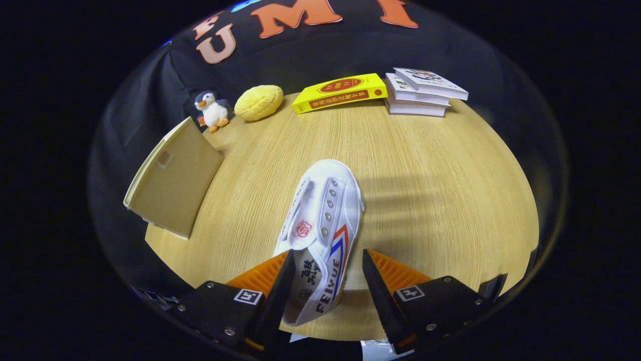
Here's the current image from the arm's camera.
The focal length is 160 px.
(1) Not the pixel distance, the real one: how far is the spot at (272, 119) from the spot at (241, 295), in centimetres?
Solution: 51.1 centimetres.
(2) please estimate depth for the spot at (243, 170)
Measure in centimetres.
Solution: 33.9 centimetres.
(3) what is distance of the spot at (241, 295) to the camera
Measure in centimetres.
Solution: 6.2 centimetres.
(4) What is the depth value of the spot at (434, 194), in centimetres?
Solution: 20.8 centimetres.
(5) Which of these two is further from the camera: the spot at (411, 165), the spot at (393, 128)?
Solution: The spot at (393, 128).
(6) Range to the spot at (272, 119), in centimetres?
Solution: 45.1 centimetres.
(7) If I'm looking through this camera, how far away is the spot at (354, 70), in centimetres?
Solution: 49.6 centimetres.
